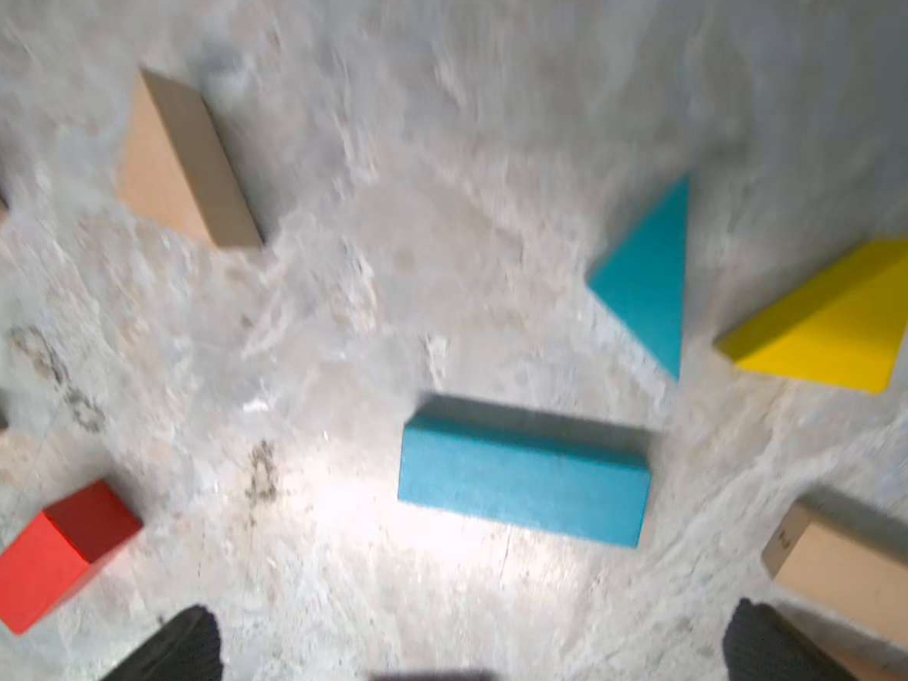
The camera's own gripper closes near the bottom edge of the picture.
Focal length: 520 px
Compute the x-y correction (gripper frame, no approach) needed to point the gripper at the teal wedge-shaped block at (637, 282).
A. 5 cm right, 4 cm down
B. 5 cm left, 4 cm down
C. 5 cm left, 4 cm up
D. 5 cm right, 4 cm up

D

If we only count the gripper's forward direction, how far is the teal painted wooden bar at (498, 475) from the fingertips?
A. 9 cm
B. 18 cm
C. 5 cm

A

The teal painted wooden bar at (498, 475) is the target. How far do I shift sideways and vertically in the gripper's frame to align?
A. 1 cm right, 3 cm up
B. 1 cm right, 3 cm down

B

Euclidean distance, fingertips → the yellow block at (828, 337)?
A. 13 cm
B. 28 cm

A

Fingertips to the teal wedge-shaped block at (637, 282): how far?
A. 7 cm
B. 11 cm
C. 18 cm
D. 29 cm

B

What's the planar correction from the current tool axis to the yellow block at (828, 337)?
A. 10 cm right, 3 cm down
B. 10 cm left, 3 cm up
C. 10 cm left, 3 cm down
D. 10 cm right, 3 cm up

D

